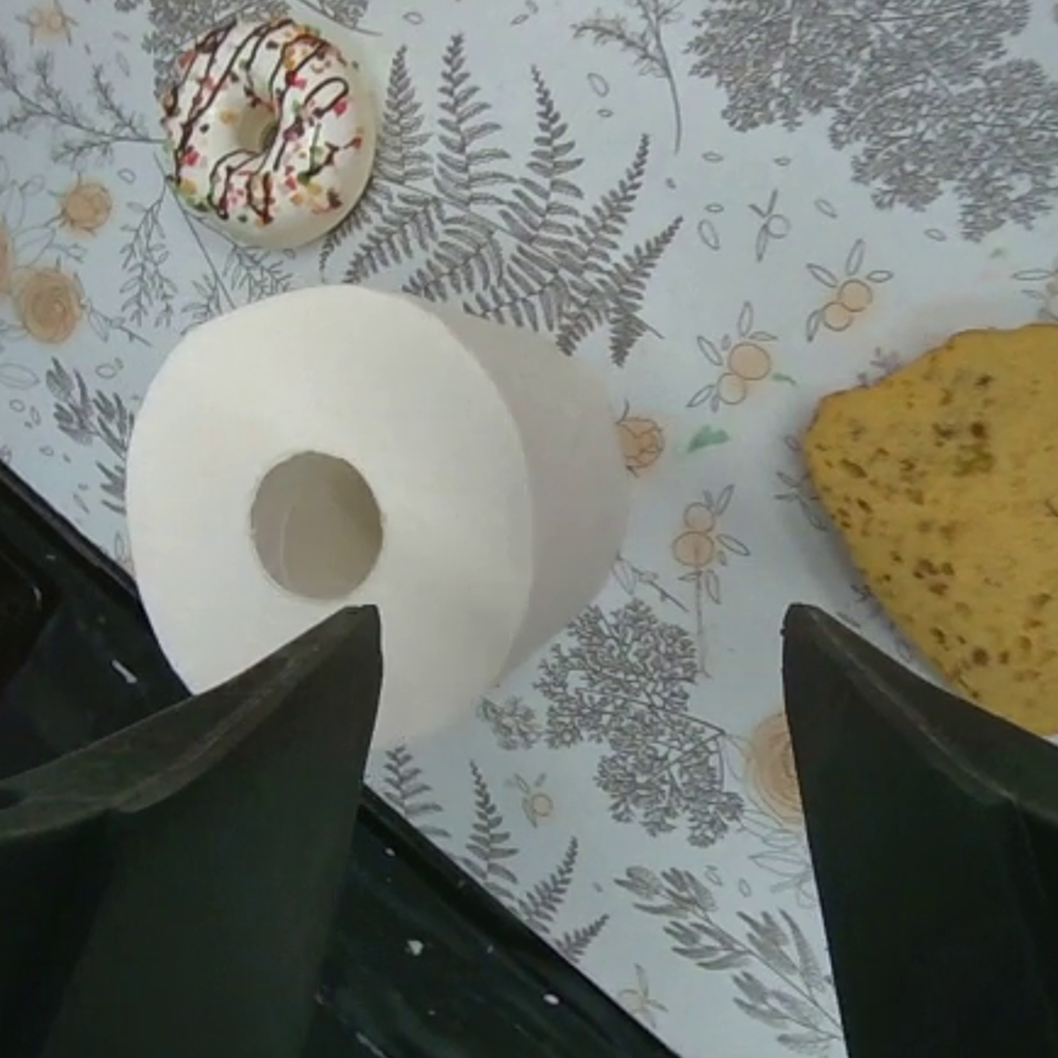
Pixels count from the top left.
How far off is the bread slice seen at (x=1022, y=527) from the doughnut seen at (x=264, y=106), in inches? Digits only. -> 10.3
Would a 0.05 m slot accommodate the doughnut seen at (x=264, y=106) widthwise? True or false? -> false
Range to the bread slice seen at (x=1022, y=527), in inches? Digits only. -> 10.2
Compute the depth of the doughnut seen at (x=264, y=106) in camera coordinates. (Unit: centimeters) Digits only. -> 30.3
